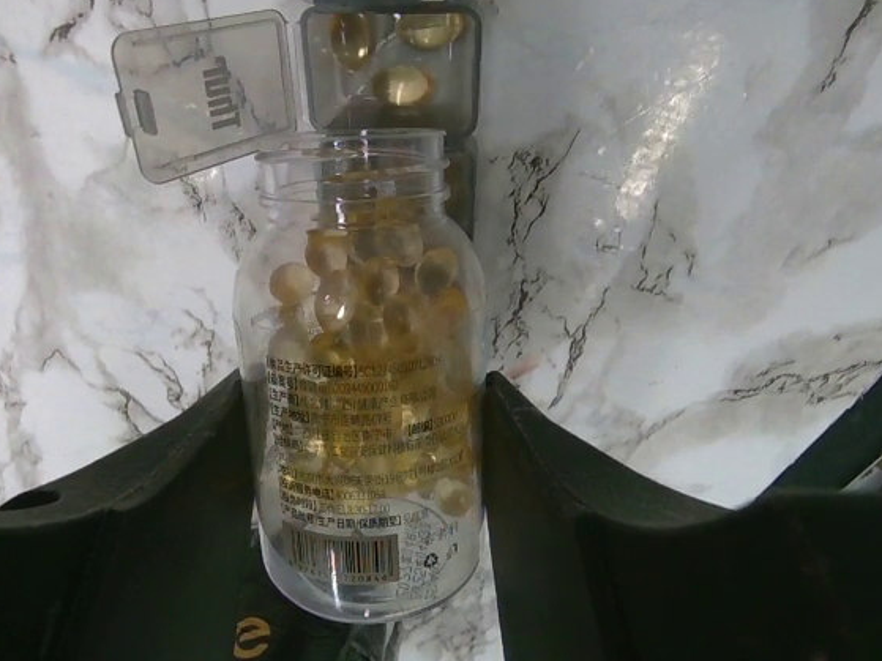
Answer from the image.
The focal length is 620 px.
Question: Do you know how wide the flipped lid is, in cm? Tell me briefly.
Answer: Maybe 2.7 centimeters.

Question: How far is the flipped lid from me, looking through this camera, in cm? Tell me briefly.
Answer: 12.0 centimeters from the camera.

